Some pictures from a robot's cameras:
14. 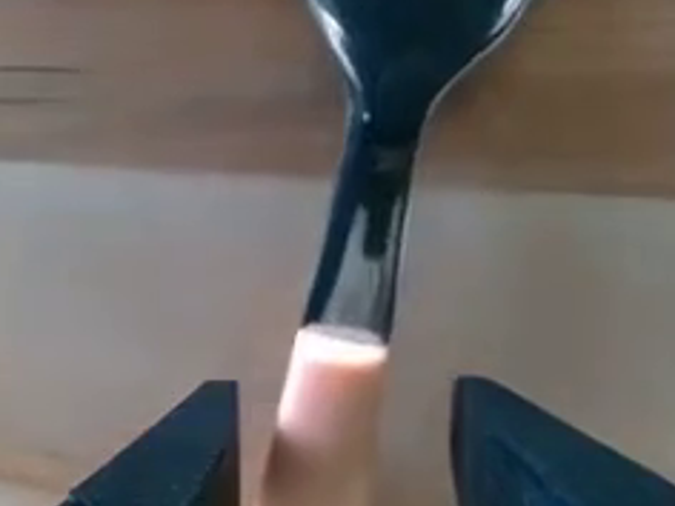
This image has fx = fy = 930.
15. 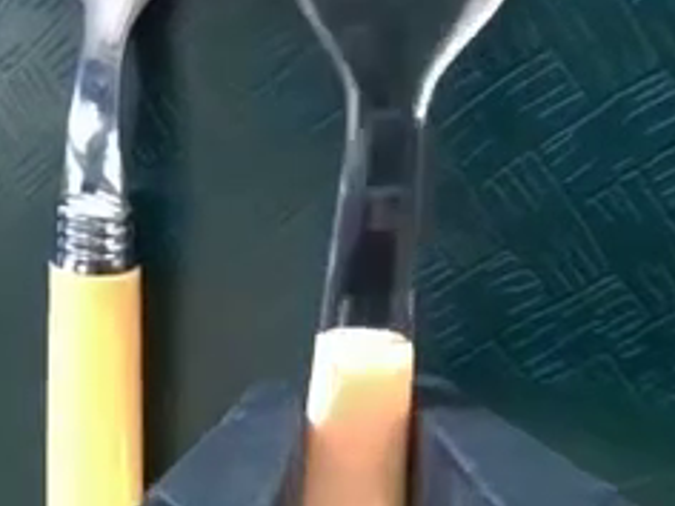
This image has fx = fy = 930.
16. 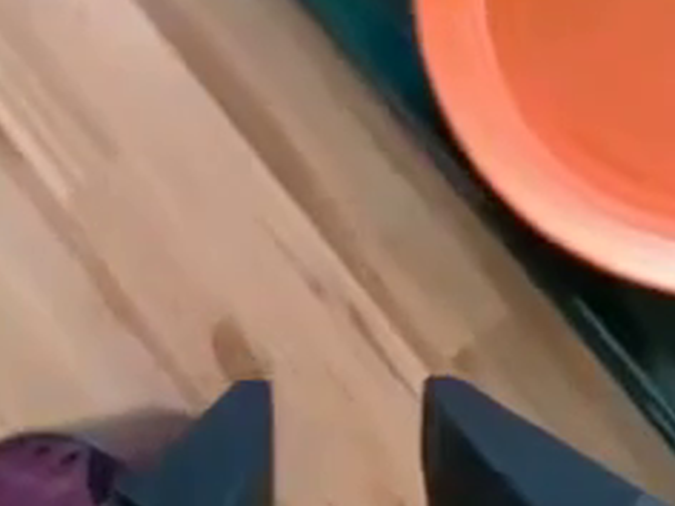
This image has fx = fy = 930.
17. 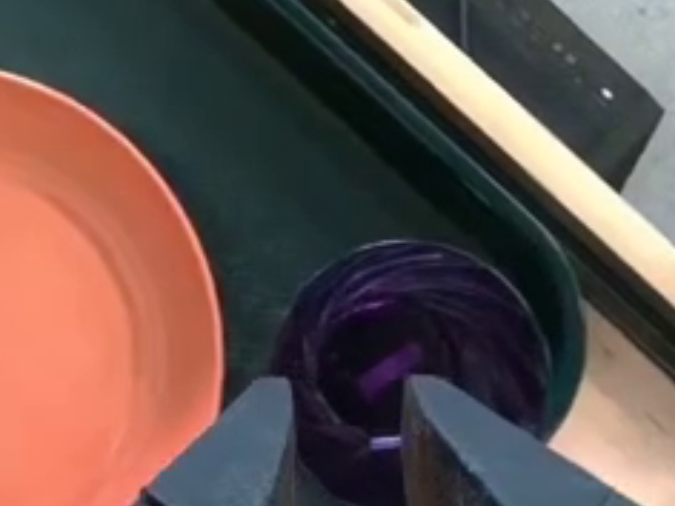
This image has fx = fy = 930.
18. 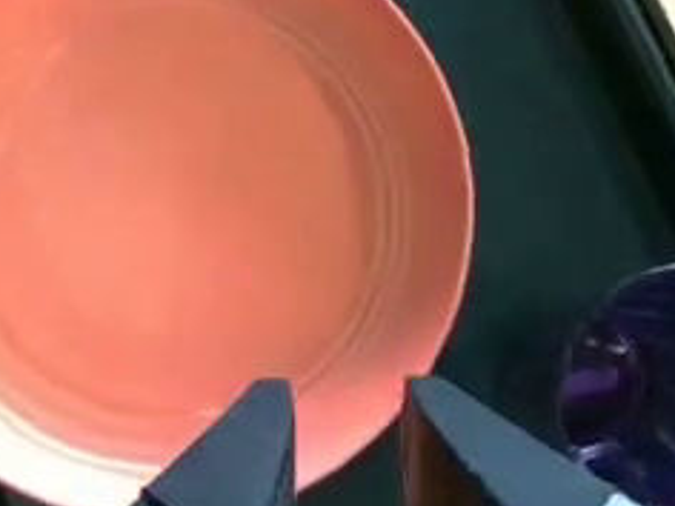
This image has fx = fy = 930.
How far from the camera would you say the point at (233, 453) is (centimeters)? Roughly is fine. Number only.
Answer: 8
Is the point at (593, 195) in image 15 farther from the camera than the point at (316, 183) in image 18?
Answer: No
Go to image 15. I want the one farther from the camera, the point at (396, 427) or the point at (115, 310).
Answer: point at (115, 310)
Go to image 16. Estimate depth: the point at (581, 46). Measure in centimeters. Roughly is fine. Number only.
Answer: 38
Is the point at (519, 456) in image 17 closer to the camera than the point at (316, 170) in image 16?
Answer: Yes
